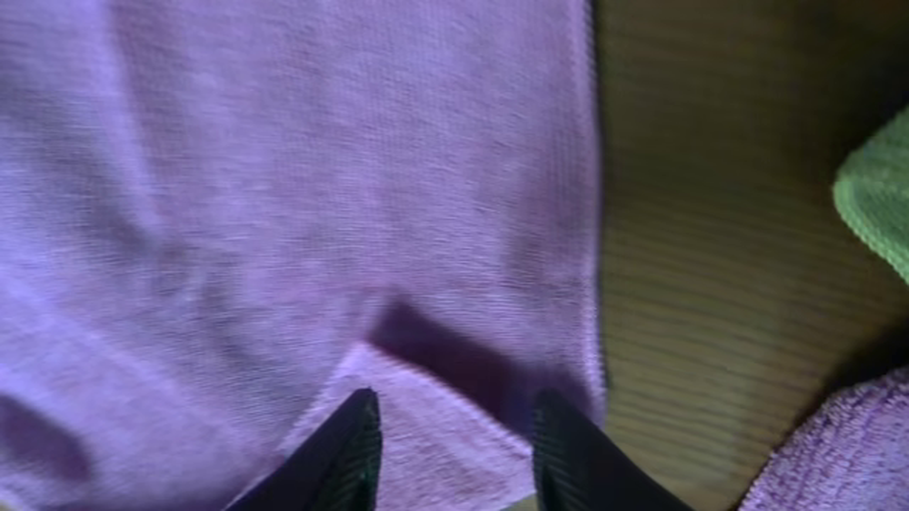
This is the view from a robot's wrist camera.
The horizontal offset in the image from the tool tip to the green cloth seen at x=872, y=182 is 106 mm to the right.
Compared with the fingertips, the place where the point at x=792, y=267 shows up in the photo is higher.
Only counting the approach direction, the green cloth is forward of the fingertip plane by 41 mm.
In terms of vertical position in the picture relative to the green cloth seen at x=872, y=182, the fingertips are further down.
